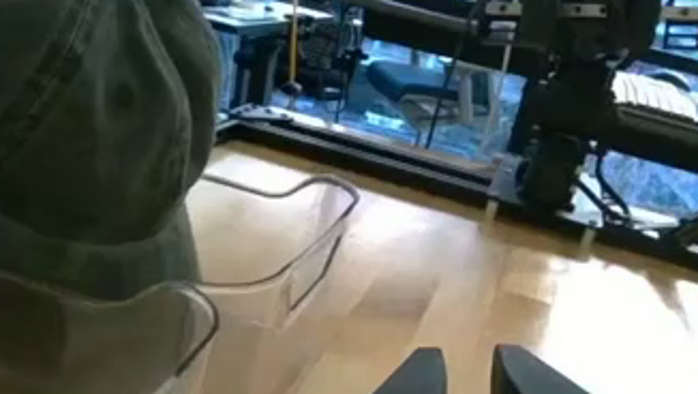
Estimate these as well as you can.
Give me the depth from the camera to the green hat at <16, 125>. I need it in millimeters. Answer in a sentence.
That's 295 millimetres.
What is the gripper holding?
Nothing
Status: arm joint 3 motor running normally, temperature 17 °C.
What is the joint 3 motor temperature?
17 °C
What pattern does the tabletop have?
It has a light wood-plank pattern with lighter and darker patches.
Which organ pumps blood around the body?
The heart
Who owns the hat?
I can't tell who owns it from the photo.
